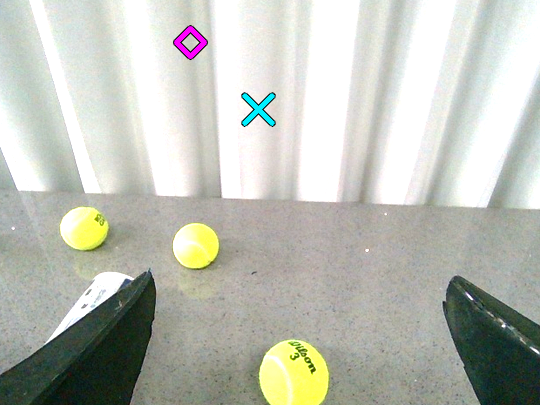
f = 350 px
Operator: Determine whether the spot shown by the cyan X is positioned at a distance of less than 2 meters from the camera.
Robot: Yes
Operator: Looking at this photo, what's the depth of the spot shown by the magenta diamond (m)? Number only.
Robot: 0.591
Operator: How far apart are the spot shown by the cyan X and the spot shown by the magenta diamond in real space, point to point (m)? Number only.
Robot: 0.160
